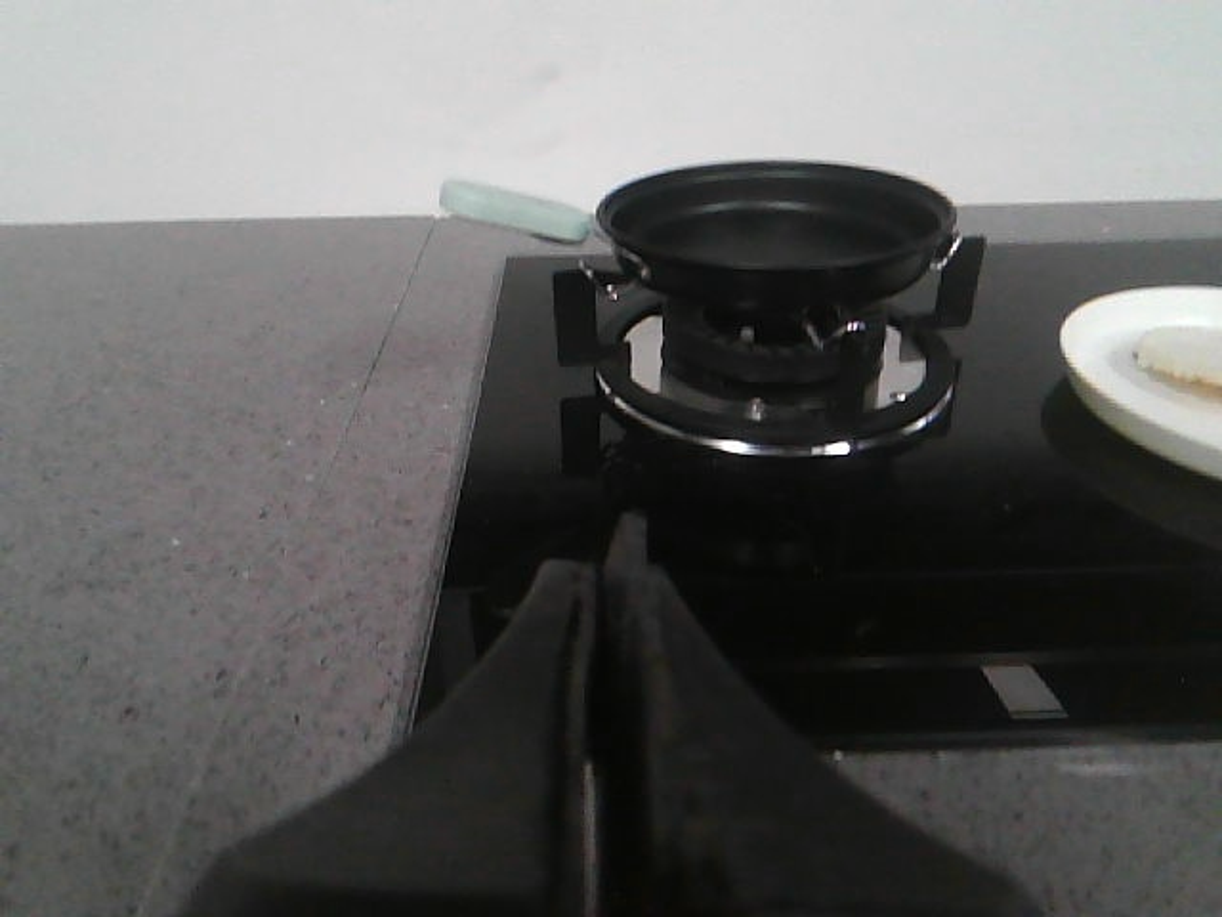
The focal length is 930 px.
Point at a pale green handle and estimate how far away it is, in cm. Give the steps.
Location: (468, 199)
Edge pixels: (442, 192), (588, 229)
Apparent size = √((588 - 442)² + (229 - 192)²) = 151 px
Actual size ≈ 6.1 cm
Distance from the camera = focal length · actual size / apparent size = 930 · 6.1 / 151 = 37.6 cm
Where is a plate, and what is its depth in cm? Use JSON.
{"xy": [1117, 316], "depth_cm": 49.0}
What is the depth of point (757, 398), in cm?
42.7
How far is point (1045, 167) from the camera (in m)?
0.716
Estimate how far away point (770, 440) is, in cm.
40.4
